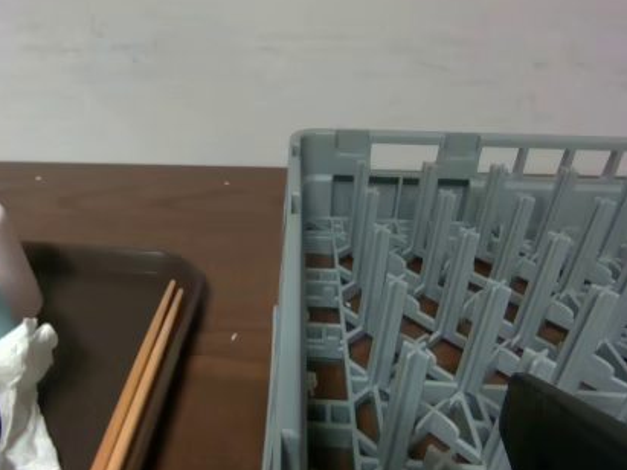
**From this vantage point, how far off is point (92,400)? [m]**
Depth: 0.284 m.

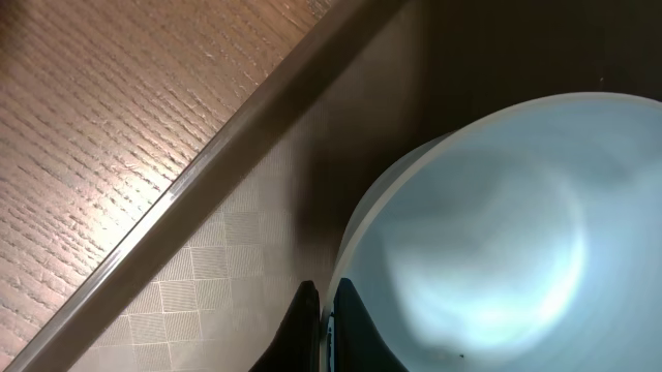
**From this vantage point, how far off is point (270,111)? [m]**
Depth: 0.114 m.

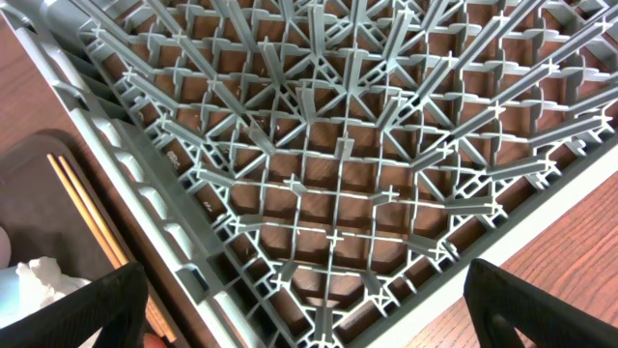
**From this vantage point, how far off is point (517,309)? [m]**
Depth: 0.072 m.

